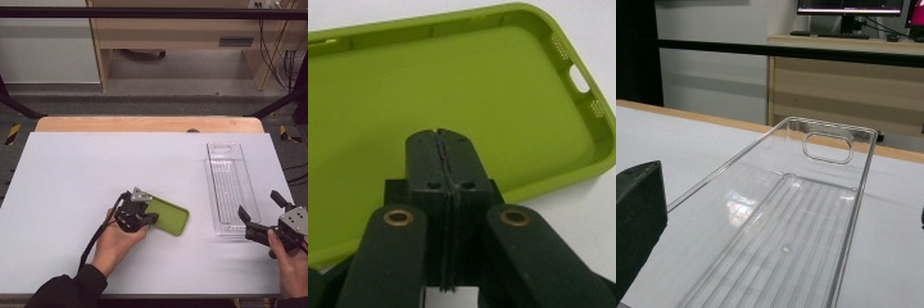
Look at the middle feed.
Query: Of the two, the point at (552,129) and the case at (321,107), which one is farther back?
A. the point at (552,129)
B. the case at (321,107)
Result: A
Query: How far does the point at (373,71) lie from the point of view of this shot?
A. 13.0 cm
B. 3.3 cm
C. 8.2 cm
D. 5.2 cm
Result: A
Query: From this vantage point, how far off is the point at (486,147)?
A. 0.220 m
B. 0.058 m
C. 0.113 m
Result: C
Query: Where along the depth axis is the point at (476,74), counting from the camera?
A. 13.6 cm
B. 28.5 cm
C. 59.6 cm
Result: A
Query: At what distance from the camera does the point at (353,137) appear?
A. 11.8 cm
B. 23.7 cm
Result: A
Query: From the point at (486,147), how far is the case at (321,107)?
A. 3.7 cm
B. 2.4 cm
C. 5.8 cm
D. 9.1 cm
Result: C
